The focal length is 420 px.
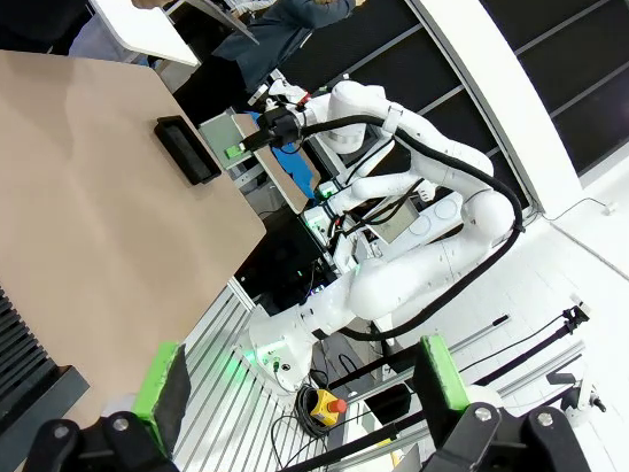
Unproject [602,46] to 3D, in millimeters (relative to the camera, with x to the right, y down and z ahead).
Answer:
(3600, -2337, 3918)

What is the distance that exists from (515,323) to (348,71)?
3220 millimetres

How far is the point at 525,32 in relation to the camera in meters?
4.022

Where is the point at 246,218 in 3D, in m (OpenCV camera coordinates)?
(-0.181, -0.045, 1.092)

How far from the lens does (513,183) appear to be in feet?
15.518

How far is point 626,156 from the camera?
418.2 centimetres

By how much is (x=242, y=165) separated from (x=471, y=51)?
329.6 cm

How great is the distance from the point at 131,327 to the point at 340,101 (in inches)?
27.51

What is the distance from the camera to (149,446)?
91mm

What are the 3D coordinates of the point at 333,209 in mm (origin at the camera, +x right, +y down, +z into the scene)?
(98, -136, 2151)

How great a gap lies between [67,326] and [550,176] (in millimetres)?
5125

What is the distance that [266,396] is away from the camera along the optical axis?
37.95 inches

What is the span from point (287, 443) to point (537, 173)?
4.602m

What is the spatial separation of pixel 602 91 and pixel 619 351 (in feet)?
11.615

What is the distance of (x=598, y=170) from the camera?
4.302 meters

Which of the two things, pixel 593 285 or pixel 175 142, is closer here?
pixel 175 142

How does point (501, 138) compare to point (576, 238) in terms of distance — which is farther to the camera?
point (501, 138)

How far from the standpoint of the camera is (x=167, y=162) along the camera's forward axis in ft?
2.860

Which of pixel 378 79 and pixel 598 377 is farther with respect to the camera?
pixel 378 79

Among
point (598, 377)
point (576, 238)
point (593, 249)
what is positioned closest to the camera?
point (598, 377)

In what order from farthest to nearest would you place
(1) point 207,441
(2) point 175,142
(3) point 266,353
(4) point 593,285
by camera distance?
(4) point 593,285, (3) point 266,353, (2) point 175,142, (1) point 207,441

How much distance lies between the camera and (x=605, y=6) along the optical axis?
12.245 ft

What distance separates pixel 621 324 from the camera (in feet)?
7.866
